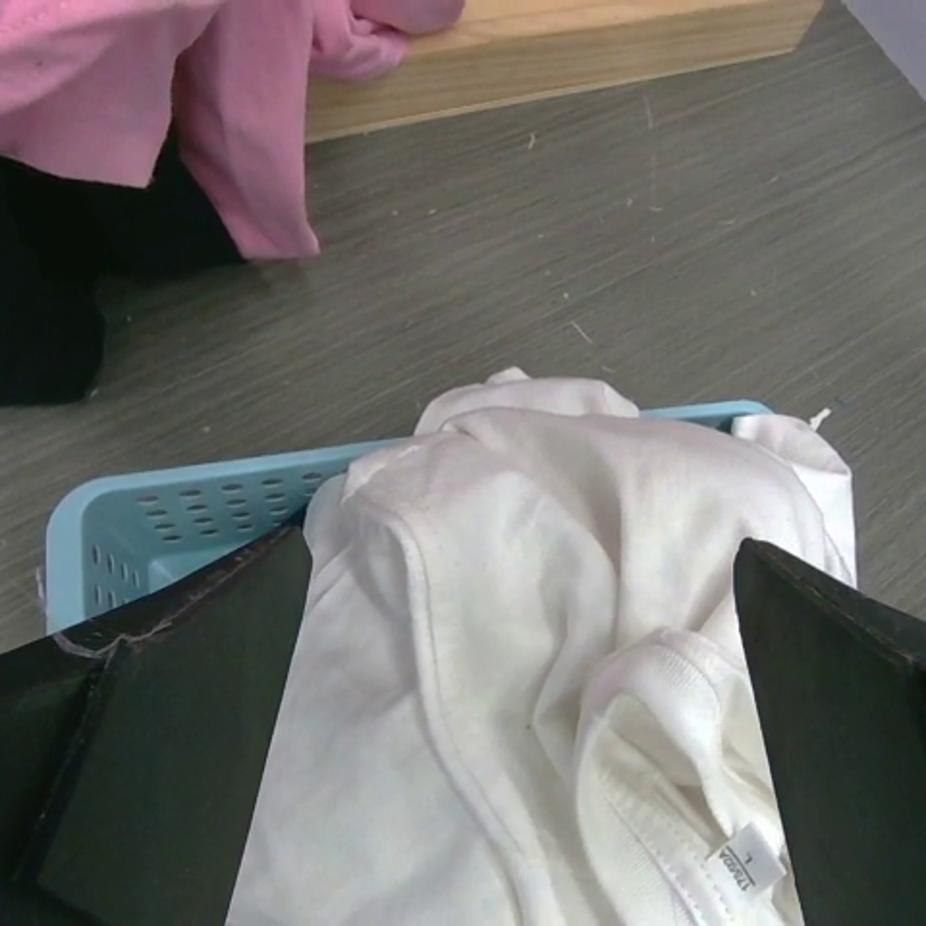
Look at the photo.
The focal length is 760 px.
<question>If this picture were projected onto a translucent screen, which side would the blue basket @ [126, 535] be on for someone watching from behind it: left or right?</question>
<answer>right</answer>
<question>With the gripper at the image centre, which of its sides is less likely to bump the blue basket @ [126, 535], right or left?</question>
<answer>right</answer>
